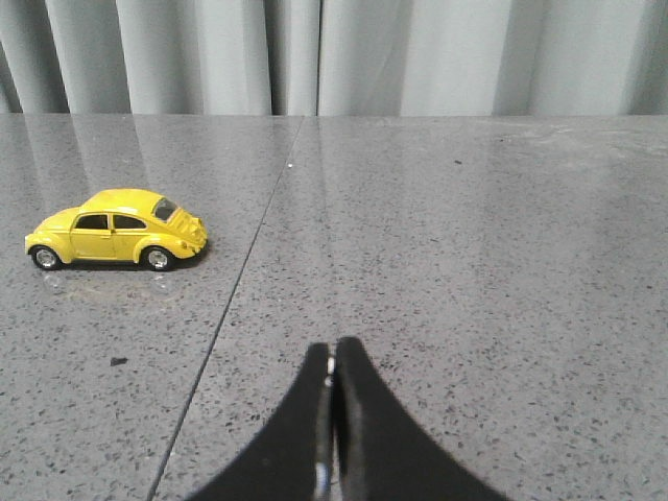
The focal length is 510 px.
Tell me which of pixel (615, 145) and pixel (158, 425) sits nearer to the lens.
pixel (158, 425)
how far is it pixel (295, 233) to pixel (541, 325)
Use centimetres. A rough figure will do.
17
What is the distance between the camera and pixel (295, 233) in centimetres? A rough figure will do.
36
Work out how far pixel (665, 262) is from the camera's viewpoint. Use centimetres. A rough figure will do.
32
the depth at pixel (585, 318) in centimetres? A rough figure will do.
27
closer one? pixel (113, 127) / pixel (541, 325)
pixel (541, 325)
